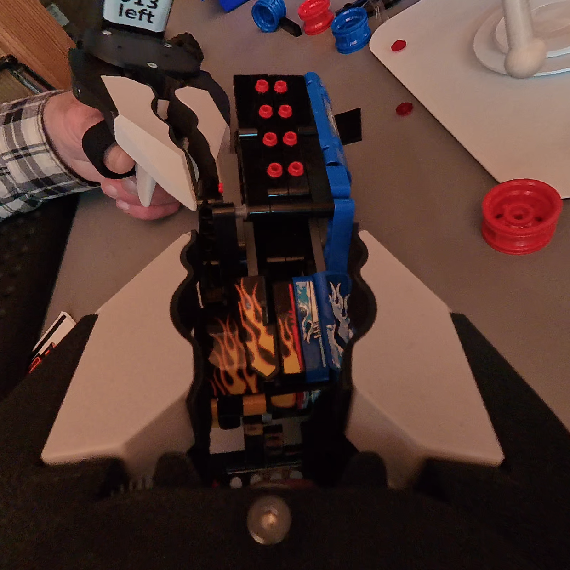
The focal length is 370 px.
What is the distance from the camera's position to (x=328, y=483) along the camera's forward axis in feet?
0.449

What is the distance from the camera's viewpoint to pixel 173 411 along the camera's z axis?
0.068 m

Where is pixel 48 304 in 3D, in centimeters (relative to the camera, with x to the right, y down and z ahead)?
(-20.3, 1.6, 31.0)

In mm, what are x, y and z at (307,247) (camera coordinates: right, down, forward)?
(8, -15, 145)

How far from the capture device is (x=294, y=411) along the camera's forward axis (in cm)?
13.2

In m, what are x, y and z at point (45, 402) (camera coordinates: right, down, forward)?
(-0.045, 0.022, 0.068)

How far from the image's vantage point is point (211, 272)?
5.57 inches

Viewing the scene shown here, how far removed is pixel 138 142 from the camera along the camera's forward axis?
17.9 centimetres

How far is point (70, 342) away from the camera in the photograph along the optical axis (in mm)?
81

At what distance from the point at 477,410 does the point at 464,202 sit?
0.164 meters

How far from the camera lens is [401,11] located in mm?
308

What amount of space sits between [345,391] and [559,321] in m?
0.136

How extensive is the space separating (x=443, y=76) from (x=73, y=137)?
0.864 feet

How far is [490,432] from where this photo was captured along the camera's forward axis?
67mm

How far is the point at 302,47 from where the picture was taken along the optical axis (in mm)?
343
